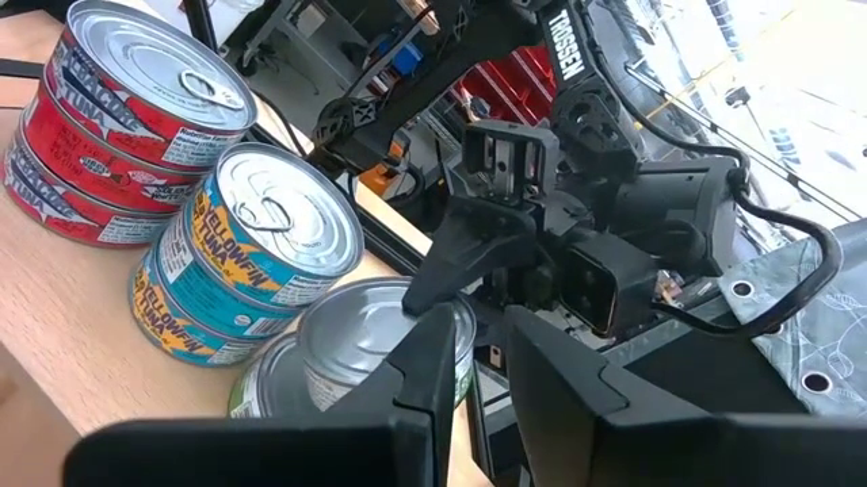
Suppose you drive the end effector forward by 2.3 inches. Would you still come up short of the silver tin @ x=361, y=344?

yes

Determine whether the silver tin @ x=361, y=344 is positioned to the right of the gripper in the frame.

no

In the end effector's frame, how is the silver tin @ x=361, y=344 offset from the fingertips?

1.8 inches left, 2.4 inches down, 3.2 inches forward

